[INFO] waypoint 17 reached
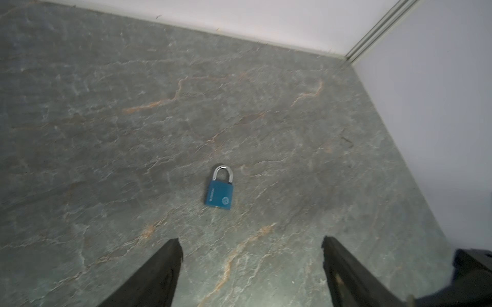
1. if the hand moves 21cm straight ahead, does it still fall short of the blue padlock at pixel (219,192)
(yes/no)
No.
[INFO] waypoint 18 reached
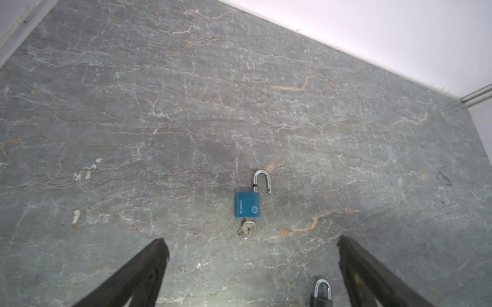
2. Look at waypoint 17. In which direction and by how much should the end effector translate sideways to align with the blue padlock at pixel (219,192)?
Left: 4.1cm.
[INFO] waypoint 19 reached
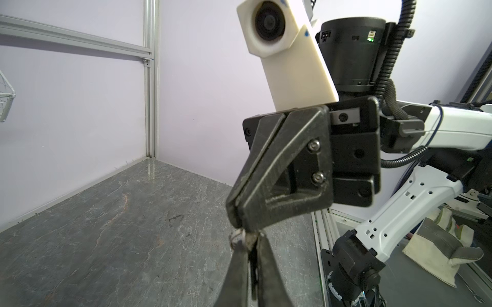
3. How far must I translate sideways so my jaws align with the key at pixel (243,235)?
Left: 0.2cm.
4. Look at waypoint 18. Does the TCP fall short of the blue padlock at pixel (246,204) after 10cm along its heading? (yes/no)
Yes.
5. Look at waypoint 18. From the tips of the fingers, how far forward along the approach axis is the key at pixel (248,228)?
12.0cm.
